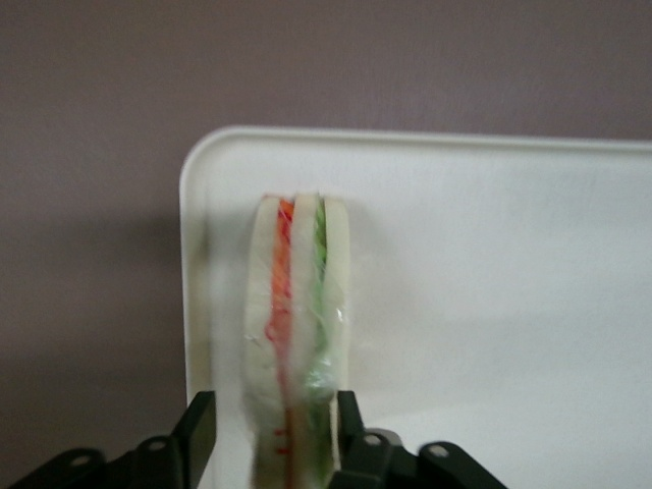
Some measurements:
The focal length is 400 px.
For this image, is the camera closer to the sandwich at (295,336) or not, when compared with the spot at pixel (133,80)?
Yes.
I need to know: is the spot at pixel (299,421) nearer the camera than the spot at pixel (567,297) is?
Yes.
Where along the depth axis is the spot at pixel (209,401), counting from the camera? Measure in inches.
Roughly 5.6 inches.
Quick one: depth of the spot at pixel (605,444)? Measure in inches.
Roughly 10.4 inches.
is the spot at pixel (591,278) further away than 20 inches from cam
No.
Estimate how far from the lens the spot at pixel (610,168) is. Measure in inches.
Roughly 9.3 inches.
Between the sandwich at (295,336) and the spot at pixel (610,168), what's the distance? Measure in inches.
Roughly 8.5 inches.
